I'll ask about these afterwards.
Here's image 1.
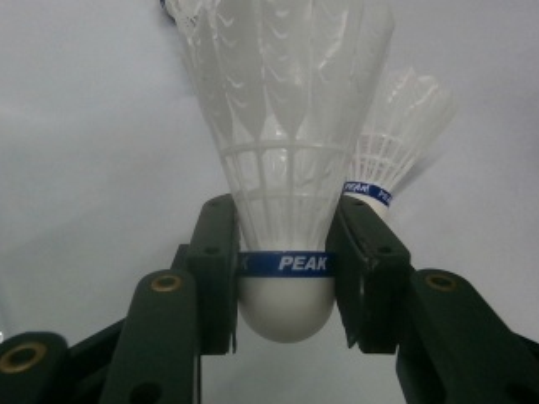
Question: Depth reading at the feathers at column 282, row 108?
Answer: 7.2 centimetres

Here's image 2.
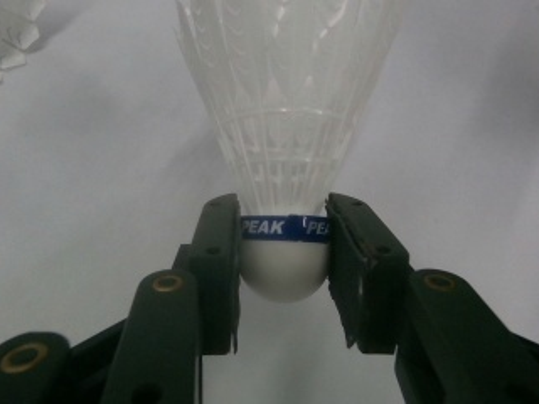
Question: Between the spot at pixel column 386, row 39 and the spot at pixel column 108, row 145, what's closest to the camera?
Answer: the spot at pixel column 386, row 39

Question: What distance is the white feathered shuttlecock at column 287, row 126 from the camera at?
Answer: 7.5 centimetres

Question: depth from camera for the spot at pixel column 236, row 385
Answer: 12.6 centimetres

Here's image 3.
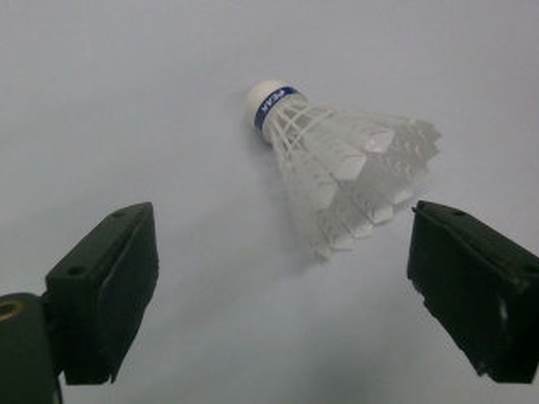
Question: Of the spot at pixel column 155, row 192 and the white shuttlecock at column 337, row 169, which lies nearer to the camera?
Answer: the white shuttlecock at column 337, row 169

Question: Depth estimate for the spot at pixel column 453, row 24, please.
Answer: 23.8 centimetres

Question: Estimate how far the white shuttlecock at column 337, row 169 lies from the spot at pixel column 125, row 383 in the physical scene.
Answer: 10.5 centimetres

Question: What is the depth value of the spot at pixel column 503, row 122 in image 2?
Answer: 21.9 centimetres

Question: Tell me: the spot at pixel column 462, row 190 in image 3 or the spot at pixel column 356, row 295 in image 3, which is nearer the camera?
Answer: the spot at pixel column 356, row 295 in image 3

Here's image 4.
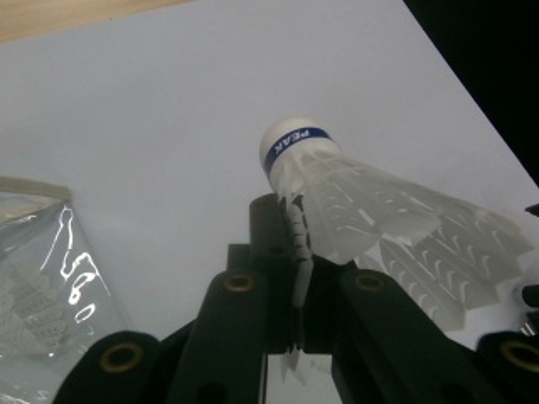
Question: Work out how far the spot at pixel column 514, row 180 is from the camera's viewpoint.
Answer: 49.6 centimetres

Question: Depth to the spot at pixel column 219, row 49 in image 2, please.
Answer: 7.3 centimetres

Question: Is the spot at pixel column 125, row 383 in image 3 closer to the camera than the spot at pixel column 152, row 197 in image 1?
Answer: yes

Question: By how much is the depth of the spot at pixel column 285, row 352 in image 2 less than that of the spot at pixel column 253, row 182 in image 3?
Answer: 3.3 centimetres

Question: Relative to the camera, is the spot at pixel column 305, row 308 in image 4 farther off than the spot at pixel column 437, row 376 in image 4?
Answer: yes

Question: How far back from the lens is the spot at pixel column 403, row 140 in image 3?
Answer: 12.5 centimetres

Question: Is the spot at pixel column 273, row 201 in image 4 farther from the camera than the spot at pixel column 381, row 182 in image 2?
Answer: no

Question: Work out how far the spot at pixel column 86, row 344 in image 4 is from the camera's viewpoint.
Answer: 26.1 centimetres

